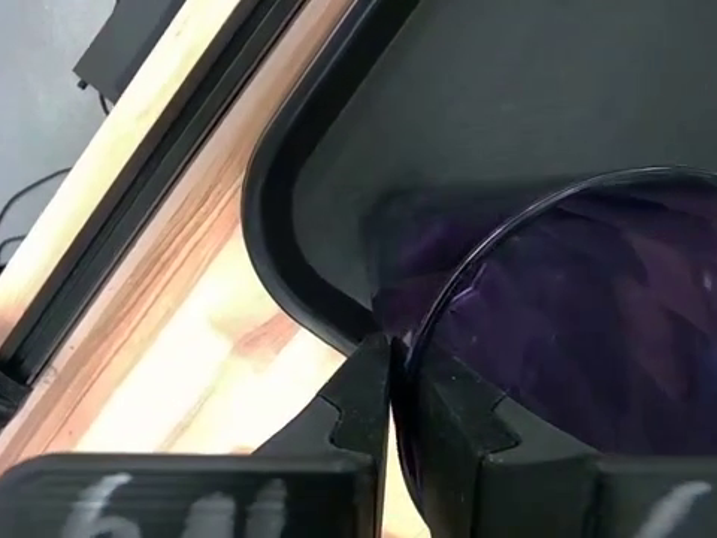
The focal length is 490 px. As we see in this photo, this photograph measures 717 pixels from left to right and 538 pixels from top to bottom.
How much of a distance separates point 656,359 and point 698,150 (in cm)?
18.8

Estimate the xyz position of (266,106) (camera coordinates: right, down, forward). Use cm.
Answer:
(-4.3, -7.6, 22.8)

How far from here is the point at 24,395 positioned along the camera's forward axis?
0.785ft

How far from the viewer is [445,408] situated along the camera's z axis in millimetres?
72

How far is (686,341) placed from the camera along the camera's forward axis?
114 mm

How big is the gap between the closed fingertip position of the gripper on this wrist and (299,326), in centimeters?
15.5

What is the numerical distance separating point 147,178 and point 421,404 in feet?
0.639

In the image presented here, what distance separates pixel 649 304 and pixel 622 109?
0.546 feet

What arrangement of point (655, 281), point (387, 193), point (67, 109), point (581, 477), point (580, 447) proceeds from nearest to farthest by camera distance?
point (581, 477) < point (580, 447) < point (655, 281) < point (387, 193) < point (67, 109)

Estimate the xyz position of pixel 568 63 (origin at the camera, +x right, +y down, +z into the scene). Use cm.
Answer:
(10.3, -10.1, 23.8)

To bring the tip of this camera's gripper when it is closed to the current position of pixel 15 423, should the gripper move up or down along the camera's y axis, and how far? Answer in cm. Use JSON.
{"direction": "down", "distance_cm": 6.6}

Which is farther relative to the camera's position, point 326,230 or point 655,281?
point 326,230

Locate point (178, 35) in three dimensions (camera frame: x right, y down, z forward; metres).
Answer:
(-0.081, -0.105, 0.215)

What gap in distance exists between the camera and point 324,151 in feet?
0.792

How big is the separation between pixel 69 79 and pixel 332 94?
3.415 ft

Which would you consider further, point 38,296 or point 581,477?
point 38,296

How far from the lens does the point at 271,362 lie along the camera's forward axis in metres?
0.261

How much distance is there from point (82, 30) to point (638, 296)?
3.946 feet

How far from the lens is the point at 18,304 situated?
0.238m

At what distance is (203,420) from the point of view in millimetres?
267

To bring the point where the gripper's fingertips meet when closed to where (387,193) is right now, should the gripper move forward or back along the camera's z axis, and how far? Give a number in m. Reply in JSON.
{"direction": "forward", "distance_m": 0.138}

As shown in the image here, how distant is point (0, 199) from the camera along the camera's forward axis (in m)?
1.053

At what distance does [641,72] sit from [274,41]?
180mm

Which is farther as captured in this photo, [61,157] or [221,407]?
[61,157]

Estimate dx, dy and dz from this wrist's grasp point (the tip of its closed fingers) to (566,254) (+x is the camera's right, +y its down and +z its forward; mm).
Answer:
(43, -23, 11)

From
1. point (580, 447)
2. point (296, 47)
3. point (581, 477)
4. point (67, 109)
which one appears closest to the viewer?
point (581, 477)

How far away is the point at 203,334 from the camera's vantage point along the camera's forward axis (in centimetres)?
25.6
